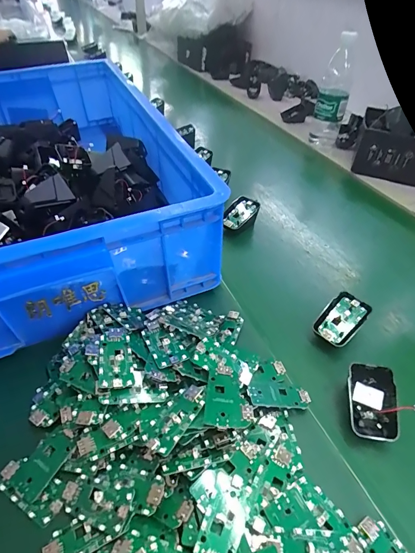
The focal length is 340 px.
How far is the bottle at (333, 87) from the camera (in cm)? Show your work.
Edge pixels: (344, 30), (316, 143)
True size: about 26.0 cm
Apparent size = sqrt((344 - 316)^2 + (143 - 30)^2) = 116 px
Depth = focal length * true size / apparent size = 340 * 26.0 / 116 = 76.2 cm
